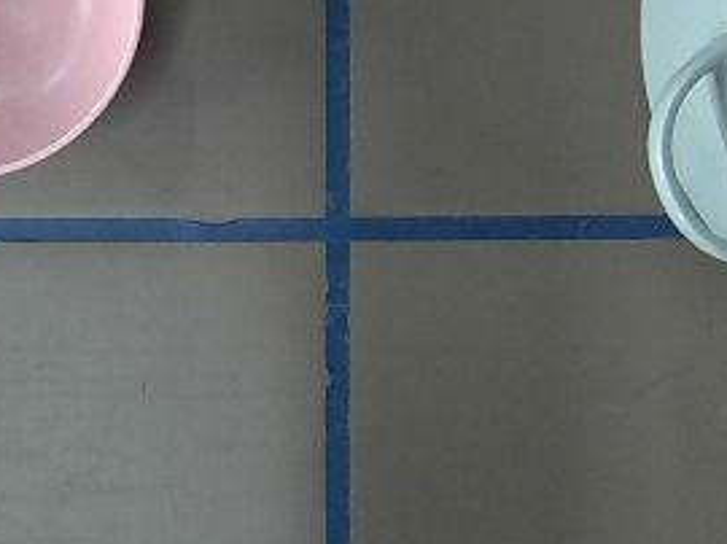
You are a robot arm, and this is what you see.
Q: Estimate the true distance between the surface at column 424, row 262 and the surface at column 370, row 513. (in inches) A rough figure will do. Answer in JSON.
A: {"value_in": 4}
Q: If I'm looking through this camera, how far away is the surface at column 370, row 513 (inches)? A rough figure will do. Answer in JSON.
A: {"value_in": 21}
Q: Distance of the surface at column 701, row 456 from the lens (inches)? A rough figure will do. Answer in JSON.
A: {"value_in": 21}
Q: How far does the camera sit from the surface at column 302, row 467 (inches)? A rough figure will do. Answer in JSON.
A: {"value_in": 20}
